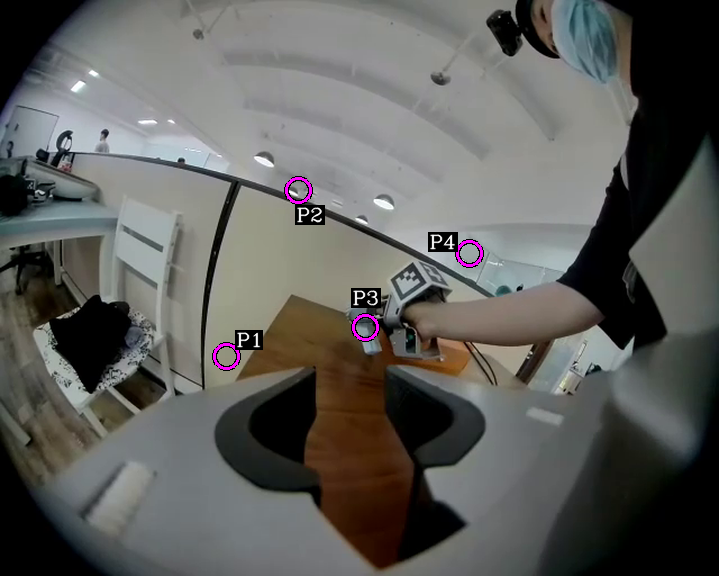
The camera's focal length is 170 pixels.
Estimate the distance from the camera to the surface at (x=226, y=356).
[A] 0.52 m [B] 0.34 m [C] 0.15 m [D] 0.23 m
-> A
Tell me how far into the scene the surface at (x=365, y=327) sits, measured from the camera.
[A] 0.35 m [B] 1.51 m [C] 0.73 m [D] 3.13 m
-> A
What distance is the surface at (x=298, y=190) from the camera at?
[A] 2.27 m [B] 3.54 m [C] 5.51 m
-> C
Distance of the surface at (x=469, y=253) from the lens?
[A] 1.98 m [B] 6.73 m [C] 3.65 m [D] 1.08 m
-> C
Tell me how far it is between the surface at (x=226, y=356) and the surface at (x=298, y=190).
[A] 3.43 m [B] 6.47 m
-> B
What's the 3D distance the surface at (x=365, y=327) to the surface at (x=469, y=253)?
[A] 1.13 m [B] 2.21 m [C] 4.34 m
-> C
